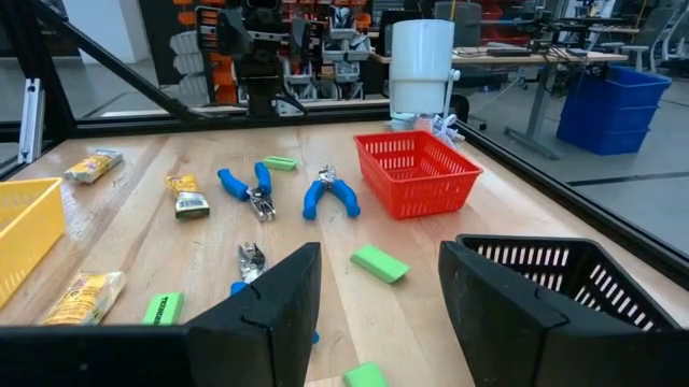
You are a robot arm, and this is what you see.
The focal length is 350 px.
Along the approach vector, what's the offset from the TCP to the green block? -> 7.3 inches.
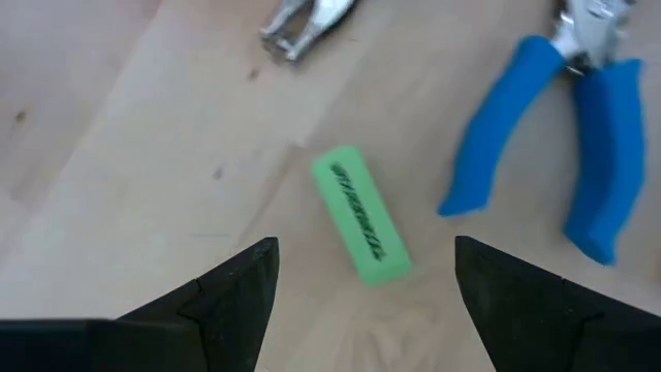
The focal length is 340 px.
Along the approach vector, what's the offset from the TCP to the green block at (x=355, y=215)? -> 1.3 inches.
